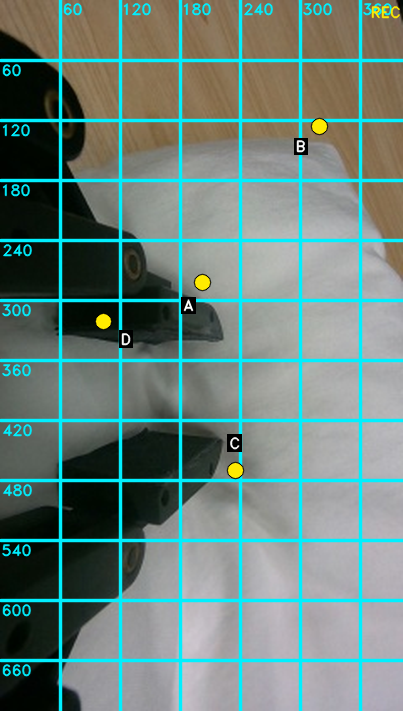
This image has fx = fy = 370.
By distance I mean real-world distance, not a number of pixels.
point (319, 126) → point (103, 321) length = 0.207 m
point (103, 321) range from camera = 0.078 m
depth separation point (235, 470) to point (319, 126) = 0.112 m
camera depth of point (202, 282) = 0.100 m
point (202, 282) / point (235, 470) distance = 0.053 m
